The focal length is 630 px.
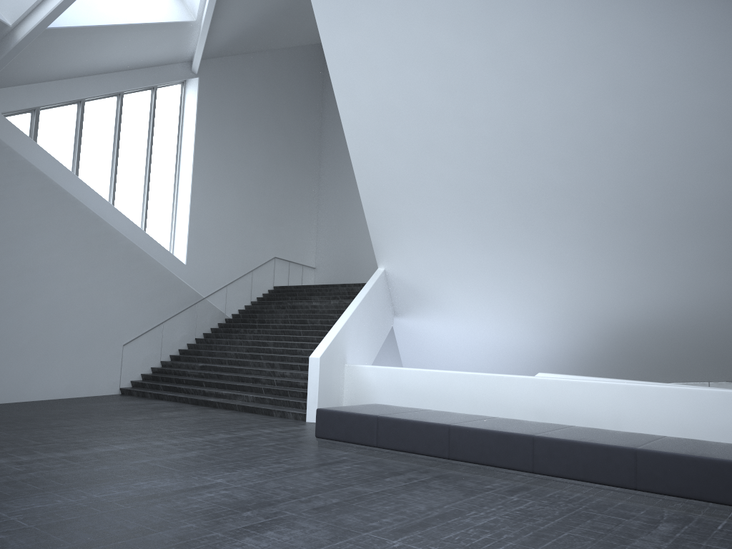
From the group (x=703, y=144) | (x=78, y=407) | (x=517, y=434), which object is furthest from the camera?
(x=78, y=407)

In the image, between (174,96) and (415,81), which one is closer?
(415,81)

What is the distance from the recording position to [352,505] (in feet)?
20.2

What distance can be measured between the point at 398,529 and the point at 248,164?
60.4 feet

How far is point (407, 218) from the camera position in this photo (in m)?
15.7

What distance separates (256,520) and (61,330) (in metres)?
11.2

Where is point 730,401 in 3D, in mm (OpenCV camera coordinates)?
(5488, 1908, 9533)

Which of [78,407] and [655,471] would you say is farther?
[78,407]

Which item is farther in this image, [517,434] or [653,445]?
[517,434]

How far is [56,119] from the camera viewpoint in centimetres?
1547

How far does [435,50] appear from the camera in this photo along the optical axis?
451 inches

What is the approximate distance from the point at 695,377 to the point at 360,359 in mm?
7491

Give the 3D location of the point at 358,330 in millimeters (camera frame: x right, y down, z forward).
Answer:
(-182, 1362, 15384)

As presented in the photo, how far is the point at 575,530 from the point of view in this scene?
560 cm

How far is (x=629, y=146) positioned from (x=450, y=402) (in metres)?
5.72

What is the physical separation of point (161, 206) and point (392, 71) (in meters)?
9.50

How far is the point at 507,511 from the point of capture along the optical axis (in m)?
6.17

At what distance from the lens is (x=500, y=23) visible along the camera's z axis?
10.3m

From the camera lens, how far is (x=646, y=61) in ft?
30.5

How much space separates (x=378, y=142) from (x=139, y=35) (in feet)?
21.2

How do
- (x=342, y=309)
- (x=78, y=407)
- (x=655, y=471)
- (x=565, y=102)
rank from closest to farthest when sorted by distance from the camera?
1. (x=655, y=471)
2. (x=565, y=102)
3. (x=78, y=407)
4. (x=342, y=309)

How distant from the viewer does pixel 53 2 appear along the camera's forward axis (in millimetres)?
11195

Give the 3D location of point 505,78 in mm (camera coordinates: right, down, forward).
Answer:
(2410, -3401, 10986)
